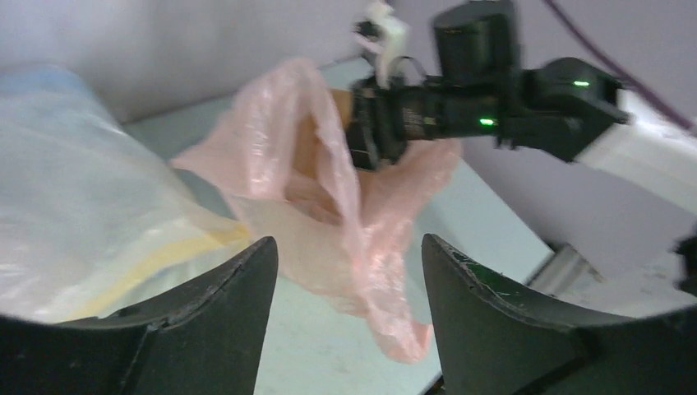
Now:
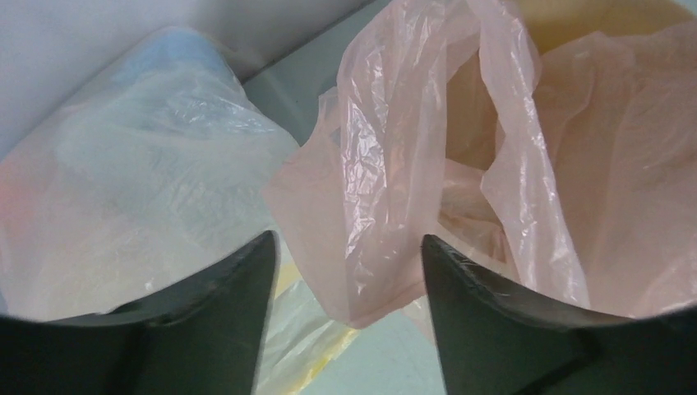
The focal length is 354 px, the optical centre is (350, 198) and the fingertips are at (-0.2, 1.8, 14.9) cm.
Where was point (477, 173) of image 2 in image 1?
[305, 176]
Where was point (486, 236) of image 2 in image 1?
[308, 208]
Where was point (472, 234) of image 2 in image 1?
[303, 208]
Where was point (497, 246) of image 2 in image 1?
[315, 213]
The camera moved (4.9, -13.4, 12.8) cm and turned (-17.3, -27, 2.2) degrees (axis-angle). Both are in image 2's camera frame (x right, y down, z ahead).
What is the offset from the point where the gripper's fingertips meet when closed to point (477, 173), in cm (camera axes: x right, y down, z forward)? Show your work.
Match in image 1: (305, 176)
Lens distortion: small
With the camera's turn undone = (305, 176) rotated by (17.3, 27, -2.2) degrees = (478, 55)
Shift in y = 55 - 173 = -118 px
Pixels from centre = 55 - 198 = -143 px
Depth = (focal length * move down - pixels from centre * move ahead) / shift = (354 * (-13.4) - (-143) * 12.8) / (-118) = (-4743.6 - (-1830.4)) / (-118) = -2913.2 / (-118) = 24.7 cm
Right of the camera = (x - centre x) * depth / focal length = (477 - 350) * 24.7 / 354 = 8.9 cm
Down from the camera = (y - centre y) * depth / focal length = (173 - 198) * 24.7 / 354 = -1.7 cm
Offset = (right, down, depth) - fingertips = (8.9, -1.7, 24.7) - (-0.2, 1.8, 14.9) = (9.1, -3.5, 9.8) cm
Would closing now pinch that exact spot? no
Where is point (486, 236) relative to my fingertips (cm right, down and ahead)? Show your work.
Match in image 1: (308, 208)
Lens distortion: small
With the camera's turn undone = (308, 208) rotated by (17.3, 27, -2.2) degrees = (482, 92)
Shift in y = 92 - 236 = -144 px
Pixels from centre = 92 - 198 = -106 px
Depth = (focal length * move down - pixels from centre * move ahead) / shift = (354 * (-13.4) - (-106) * 12.8) / (-144) = (-4743.6 - (-1356.8)) / (-144) = -3386.8 / (-144) = 23.5 cm
Right of the camera = (x - centre x) * depth / focal length = (486 - 350) * 23.5 / 354 = 9.0 cm
Down from the camera = (y - centre y) * depth / focal length = (236 - 198) * 23.5 / 354 = 2.5 cm
Offset = (right, down, depth) - fingertips = (9.0, 2.5, 23.5) - (-0.2, 1.8, 14.9) = (9.2, 0.7, 8.6) cm
Would closing now pinch that exact spot? no
